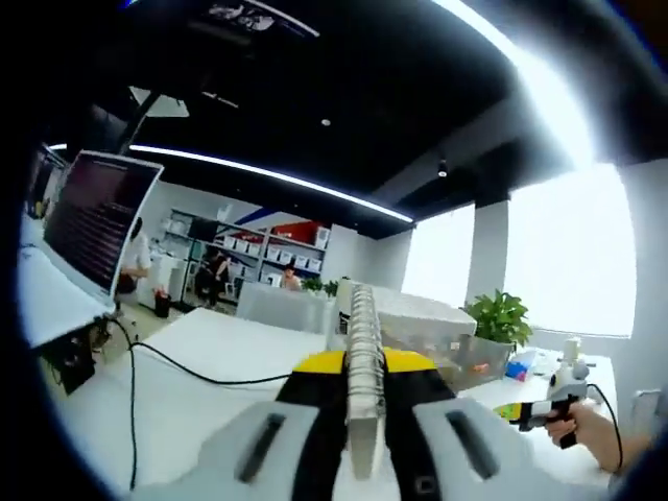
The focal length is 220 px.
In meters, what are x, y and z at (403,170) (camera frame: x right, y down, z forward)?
(0.653, -1.218, 2.867)

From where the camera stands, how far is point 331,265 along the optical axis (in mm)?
5166

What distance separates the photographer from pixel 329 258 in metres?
5.185

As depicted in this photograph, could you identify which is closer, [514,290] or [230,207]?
[514,290]

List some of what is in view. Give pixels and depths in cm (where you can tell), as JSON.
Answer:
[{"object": "spiral-bound notebook", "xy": [361, 346]}, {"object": "organiser", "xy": [438, 333], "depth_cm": 31.5}, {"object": "black cable", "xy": [179, 365]}, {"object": "potted plant", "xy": [501, 314], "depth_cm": 76.1}, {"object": "monitor", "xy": [99, 214]}, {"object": "white desk", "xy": [209, 386], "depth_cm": 28.9}]

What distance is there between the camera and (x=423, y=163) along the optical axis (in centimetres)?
256.5

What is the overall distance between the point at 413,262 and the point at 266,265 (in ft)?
10.351

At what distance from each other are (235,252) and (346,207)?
265.3 centimetres

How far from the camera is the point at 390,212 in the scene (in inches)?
155.02

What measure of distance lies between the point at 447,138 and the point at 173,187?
18.248ft

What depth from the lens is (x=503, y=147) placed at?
68.87 inches

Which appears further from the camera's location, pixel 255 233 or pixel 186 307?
pixel 255 233

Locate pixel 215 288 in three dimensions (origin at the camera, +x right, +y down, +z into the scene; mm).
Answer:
(-2452, 537, 3225)

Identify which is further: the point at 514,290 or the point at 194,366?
the point at 514,290

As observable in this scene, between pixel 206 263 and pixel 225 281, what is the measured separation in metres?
0.497

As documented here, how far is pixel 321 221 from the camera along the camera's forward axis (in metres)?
5.328

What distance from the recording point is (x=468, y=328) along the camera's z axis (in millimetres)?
345

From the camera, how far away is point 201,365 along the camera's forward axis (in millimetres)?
350
